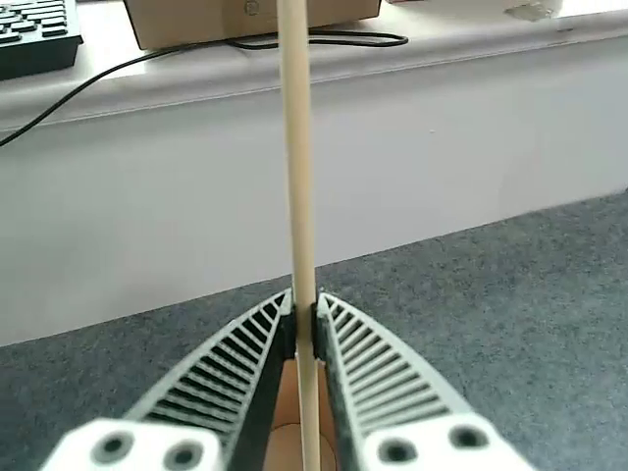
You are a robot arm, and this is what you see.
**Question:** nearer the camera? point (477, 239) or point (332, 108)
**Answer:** point (332, 108)

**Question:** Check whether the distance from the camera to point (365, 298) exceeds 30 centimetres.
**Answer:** yes

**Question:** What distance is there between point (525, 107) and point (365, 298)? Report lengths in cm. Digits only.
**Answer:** 29.1

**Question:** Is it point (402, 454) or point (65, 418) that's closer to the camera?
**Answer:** point (402, 454)

